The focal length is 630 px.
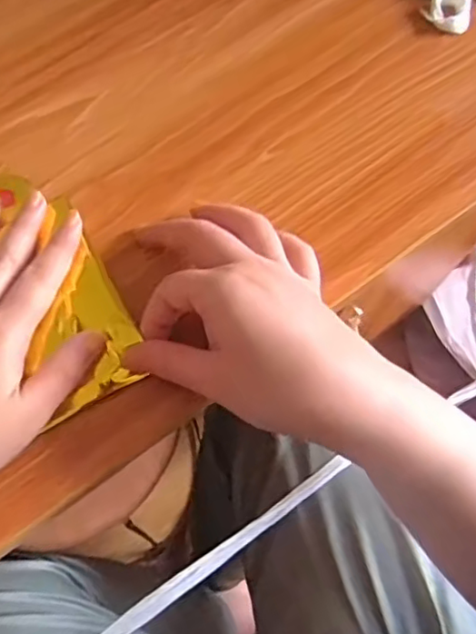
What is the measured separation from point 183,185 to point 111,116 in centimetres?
6.4

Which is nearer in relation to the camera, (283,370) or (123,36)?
(283,370)

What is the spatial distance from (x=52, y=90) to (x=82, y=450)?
22.6 centimetres

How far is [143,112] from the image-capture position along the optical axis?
0.396 metres

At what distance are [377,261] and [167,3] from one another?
0.718ft

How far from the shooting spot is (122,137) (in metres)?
0.390

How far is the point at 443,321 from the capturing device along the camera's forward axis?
3.195ft

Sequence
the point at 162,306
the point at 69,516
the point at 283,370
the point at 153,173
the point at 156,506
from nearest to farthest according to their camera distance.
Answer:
the point at 283,370
the point at 162,306
the point at 153,173
the point at 69,516
the point at 156,506

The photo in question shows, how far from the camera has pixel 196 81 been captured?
40.6cm

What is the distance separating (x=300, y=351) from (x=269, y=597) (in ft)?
1.050

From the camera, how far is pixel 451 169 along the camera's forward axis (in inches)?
15.26

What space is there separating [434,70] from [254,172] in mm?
139

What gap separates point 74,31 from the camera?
40.8 cm

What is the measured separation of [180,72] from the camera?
1.331 ft

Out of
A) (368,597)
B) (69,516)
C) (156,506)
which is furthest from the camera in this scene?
(156,506)

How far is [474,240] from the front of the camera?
891mm

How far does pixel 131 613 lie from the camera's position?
50.7 cm

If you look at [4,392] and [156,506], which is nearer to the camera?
[4,392]

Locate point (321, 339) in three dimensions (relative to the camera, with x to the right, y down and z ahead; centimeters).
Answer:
(3.9, 1.1, 29.6)

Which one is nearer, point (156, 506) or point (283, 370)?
point (283, 370)

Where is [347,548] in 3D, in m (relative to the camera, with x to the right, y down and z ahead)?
(0.087, 0.185, 0.499)

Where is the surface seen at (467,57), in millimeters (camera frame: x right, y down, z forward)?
(148, -168, 426)

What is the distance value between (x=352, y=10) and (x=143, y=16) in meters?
0.140
